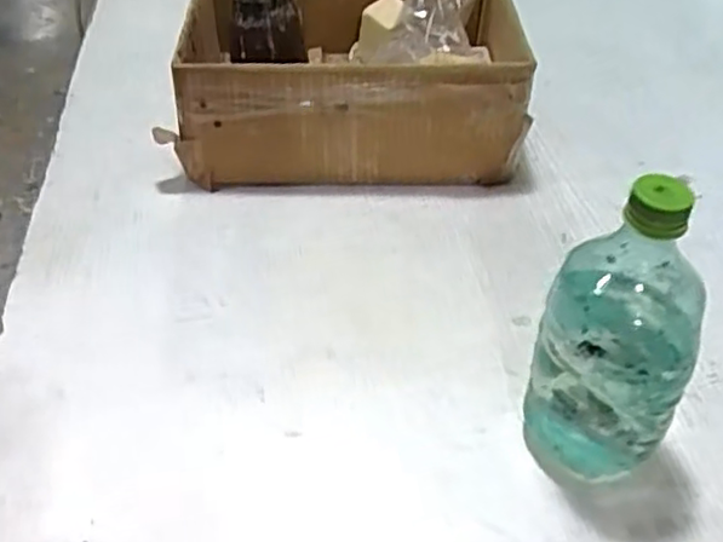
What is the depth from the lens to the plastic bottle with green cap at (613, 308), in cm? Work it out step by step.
Opposite edges: (658, 172), (582, 480)
True size across the line of sight ≈ 18.7 cm
Size in the image = √((658 - 582)² + (480 - 172)²) = 317 px
Focal length ≈ 790 px
Distance = focal length × true size / size in the image = 790 × 18.7 / 317 = 46.6 cm
